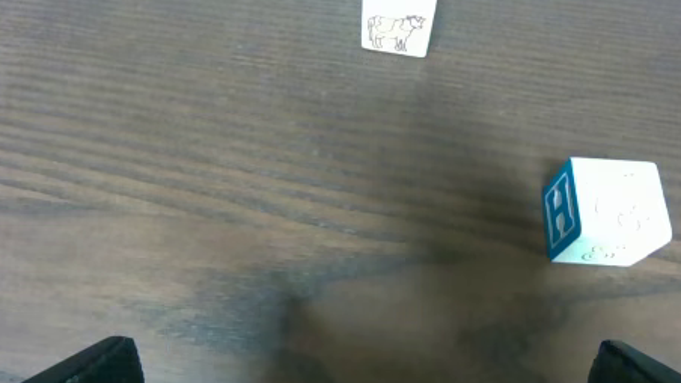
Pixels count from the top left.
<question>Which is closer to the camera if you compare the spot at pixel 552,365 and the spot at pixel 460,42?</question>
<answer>the spot at pixel 552,365</answer>
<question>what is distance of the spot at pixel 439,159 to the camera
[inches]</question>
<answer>8.1 in</answer>
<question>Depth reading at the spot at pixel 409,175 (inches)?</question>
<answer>7.9 in</answer>
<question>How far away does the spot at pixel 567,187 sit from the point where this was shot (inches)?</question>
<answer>6.7 in</answer>
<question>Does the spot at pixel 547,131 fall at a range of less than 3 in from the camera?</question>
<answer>no</answer>
